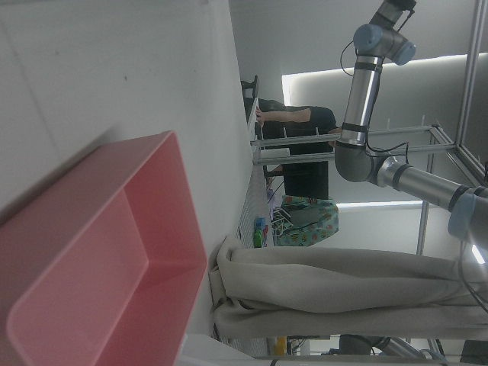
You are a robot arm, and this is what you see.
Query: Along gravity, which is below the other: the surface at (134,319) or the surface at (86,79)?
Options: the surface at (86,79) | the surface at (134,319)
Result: the surface at (86,79)
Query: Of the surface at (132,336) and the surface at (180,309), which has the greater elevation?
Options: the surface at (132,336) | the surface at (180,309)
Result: the surface at (180,309)
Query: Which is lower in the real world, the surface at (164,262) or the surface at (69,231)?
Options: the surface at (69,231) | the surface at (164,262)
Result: the surface at (164,262)
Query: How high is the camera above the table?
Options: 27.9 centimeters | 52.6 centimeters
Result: 27.9 centimeters
